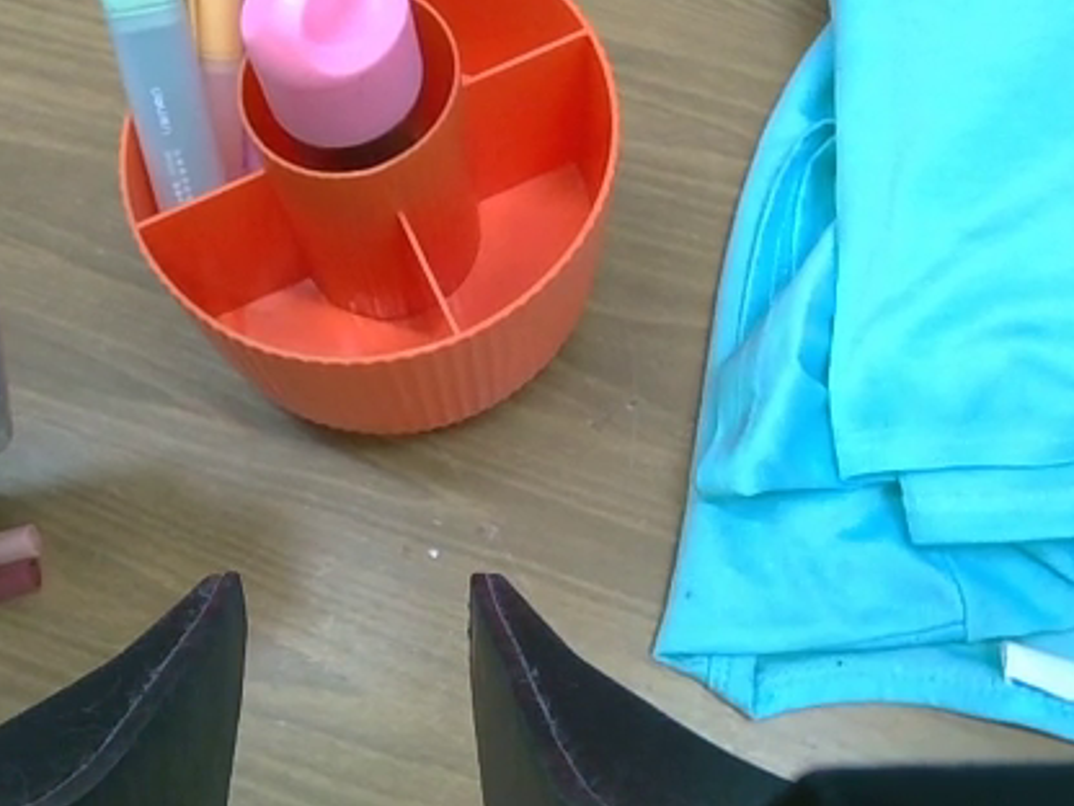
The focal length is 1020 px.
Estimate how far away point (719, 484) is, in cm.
32.4
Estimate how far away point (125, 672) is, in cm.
10.6
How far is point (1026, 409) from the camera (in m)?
0.328
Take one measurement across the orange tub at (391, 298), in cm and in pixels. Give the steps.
Actual span ≈ 14.4 cm
Edge pixels: (218, 345), (589, 32)
Span in the image = √((589 − 218)² + (345 − 32)²) = 485 px
